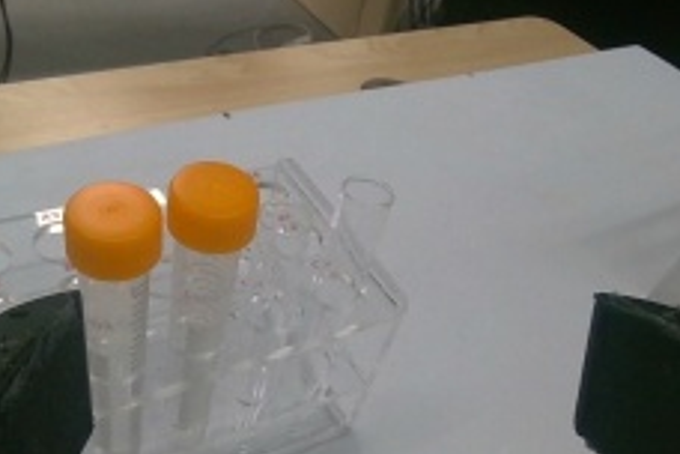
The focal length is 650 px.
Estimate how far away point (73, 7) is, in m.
1.945
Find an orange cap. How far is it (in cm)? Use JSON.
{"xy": [111, 219], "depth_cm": 13.6}
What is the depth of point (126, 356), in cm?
16.5
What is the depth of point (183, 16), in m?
1.997
